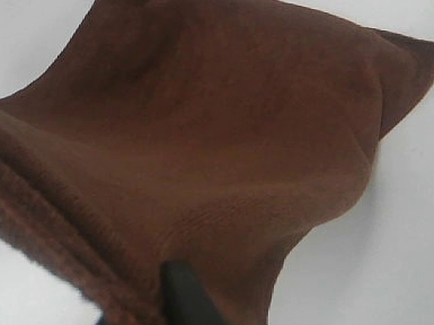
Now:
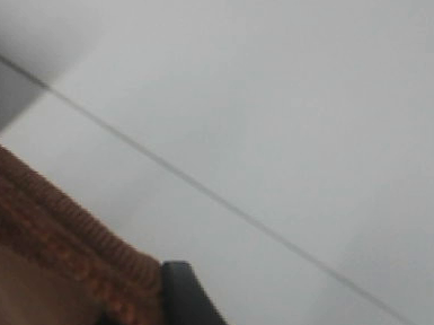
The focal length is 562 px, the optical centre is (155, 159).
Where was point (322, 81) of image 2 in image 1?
out of view
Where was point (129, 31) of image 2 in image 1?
out of view
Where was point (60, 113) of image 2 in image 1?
out of view
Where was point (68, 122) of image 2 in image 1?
out of view
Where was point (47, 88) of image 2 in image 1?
out of view
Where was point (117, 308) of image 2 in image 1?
on the gripper
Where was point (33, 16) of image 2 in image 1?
out of view
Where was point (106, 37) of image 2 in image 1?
out of view
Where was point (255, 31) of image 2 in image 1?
out of view
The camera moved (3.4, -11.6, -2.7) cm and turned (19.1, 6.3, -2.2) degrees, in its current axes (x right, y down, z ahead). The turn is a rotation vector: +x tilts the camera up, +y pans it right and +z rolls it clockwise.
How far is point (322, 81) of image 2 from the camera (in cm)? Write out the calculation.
Same point in image 1: out of view, so can't triangulate
Depth by eye ≈ 77.3 cm
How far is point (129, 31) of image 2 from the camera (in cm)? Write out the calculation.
Same point in image 1: out of view, so can't triangulate
Depth by eye ≈ 83.4 cm
